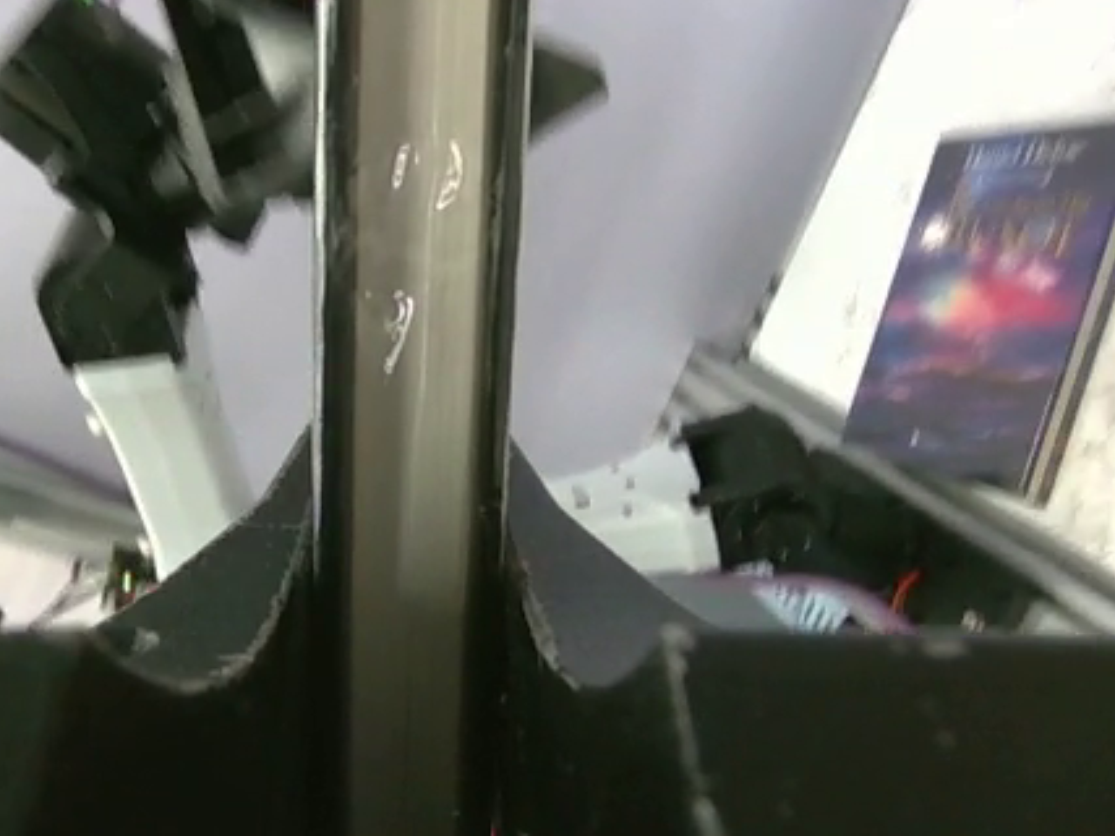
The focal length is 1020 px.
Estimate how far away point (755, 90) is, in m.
0.877
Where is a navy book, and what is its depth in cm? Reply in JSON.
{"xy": [1030, 215], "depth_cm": 58.8}
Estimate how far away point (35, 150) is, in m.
0.431
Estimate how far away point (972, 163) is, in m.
0.645
